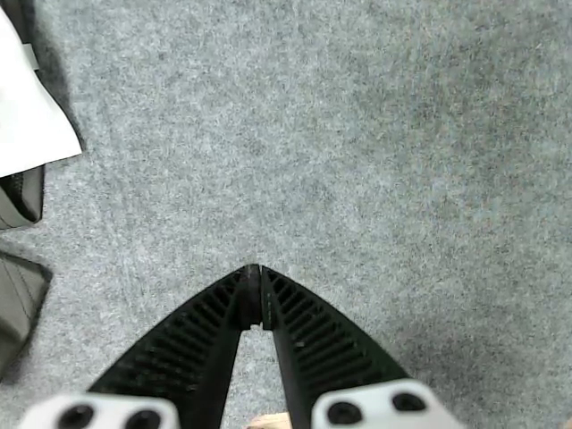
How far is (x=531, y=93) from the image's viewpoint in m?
0.224

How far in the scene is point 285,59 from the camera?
22.7 centimetres

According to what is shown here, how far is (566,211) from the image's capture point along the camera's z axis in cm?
23.2

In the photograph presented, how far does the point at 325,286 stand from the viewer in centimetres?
24.5

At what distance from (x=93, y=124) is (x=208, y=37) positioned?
8.4 cm

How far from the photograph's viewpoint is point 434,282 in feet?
0.796

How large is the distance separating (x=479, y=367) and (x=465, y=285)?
0.174 feet

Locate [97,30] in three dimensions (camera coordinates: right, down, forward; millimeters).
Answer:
(-99, -101, 230)

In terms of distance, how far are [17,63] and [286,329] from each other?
21.6cm

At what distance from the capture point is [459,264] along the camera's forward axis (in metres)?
0.240

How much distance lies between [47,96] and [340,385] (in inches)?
8.80

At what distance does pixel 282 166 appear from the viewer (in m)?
0.236

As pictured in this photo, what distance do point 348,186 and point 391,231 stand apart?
1.46 inches

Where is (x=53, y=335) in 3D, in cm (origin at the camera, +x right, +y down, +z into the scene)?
(-13.9, 7.9, 25.7)

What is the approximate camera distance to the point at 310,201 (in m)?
0.238

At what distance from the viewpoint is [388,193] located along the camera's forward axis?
0.236 m

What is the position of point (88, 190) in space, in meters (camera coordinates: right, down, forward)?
(-0.111, -0.012, 0.243)

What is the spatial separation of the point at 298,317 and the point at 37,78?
0.678 feet
